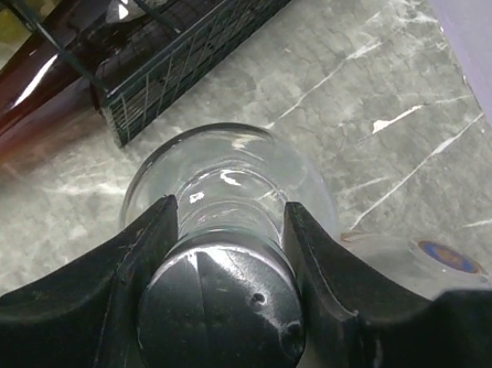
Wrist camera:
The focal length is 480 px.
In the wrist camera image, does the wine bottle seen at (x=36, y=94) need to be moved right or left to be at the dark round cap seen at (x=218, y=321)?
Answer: Right
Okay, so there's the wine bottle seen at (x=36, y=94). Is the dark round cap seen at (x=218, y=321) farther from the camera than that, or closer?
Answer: Closer
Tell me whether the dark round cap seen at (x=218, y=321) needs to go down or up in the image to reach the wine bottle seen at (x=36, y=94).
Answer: Up
